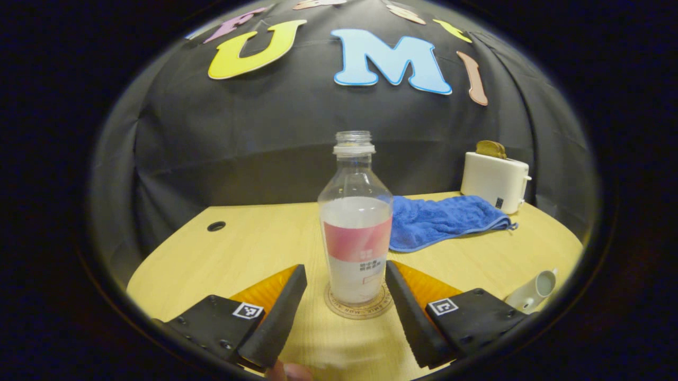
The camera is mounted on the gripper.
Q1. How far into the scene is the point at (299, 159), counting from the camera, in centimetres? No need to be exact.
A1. 43 cm

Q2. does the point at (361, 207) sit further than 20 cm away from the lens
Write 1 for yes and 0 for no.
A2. 0

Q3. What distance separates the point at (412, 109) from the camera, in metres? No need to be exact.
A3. 0.39 m

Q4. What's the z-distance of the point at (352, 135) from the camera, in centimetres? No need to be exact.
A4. 11 cm

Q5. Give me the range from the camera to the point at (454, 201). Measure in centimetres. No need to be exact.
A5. 37 cm

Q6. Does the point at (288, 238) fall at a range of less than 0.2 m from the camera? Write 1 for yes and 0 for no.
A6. 0

